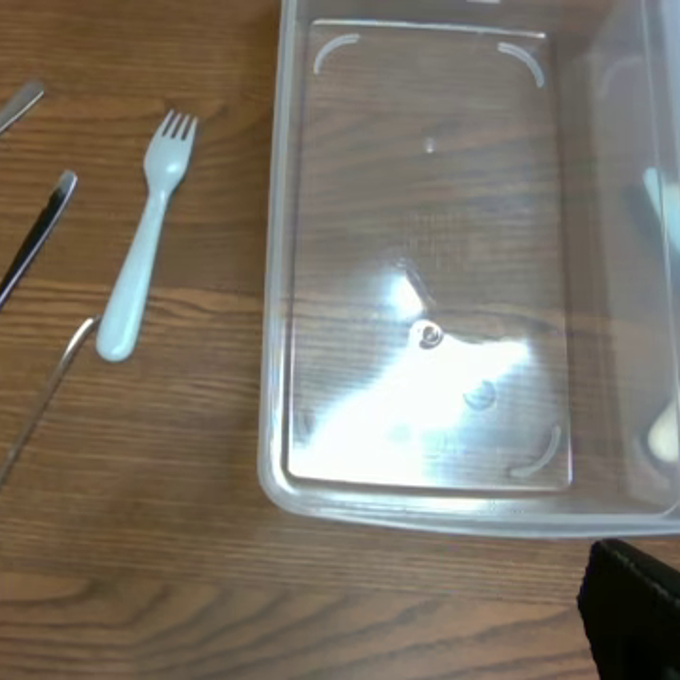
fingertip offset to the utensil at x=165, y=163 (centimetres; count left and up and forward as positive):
7, 1, 30
